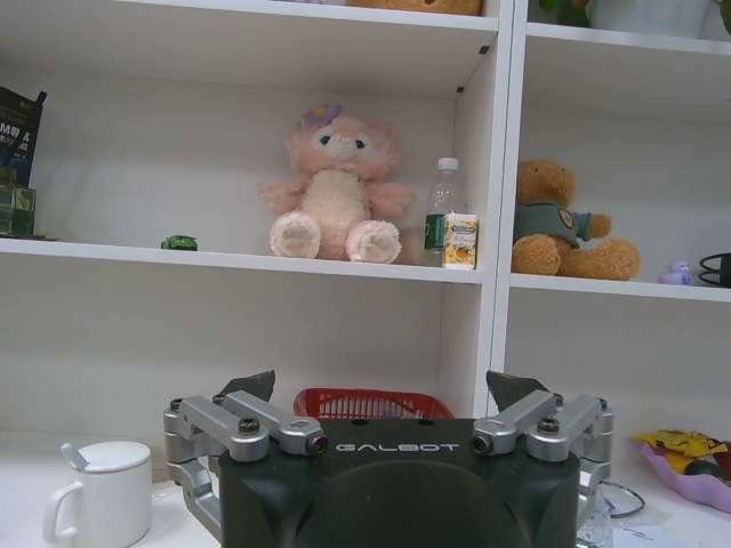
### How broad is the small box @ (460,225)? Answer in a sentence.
To grasp the small box @ (460,225), the gripper must open about 45 millimeters.

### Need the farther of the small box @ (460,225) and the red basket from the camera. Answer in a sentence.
Of the small box @ (460,225) and the red basket, the more remote from the camera is the red basket.

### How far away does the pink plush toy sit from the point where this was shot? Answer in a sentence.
The distance from the camera to the pink plush toy comes out to 712 millimeters.

